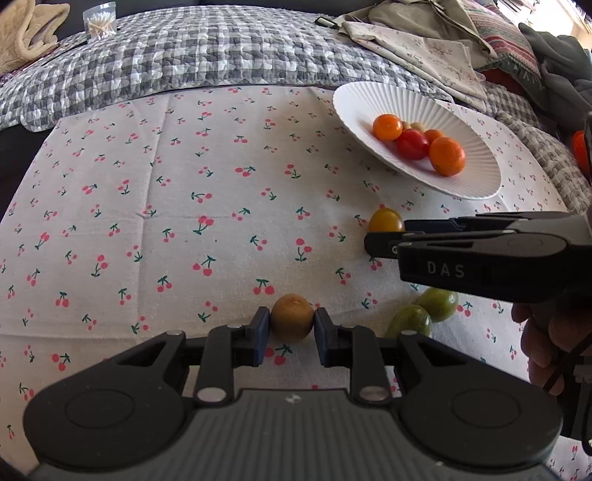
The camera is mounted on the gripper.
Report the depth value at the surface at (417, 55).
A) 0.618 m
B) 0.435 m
B) 0.435 m
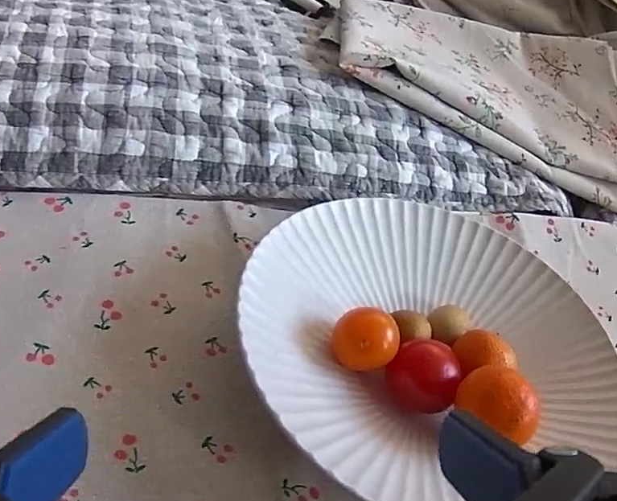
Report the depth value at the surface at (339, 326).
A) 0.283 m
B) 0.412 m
A) 0.283 m
